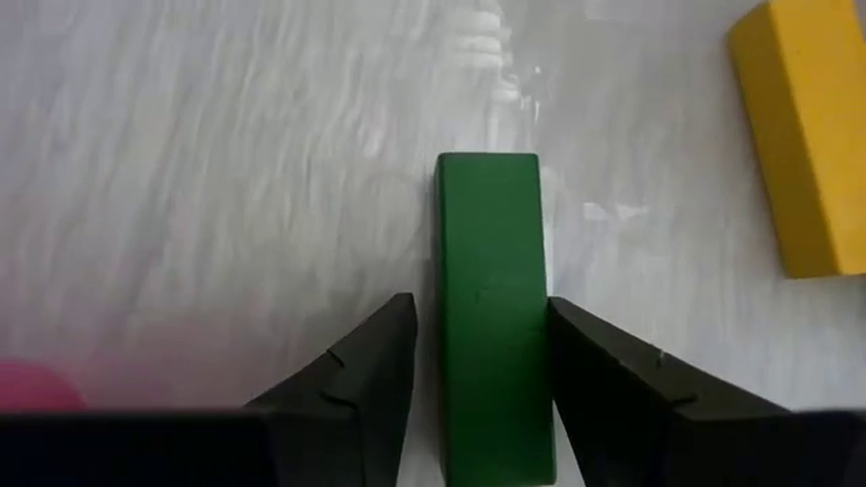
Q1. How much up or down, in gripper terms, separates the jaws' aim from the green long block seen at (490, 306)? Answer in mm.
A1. Up: 8mm

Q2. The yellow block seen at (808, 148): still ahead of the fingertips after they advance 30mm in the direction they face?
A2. No

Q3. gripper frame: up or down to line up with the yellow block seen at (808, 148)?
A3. Up

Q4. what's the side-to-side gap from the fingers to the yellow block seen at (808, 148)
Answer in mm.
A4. Right: 85mm

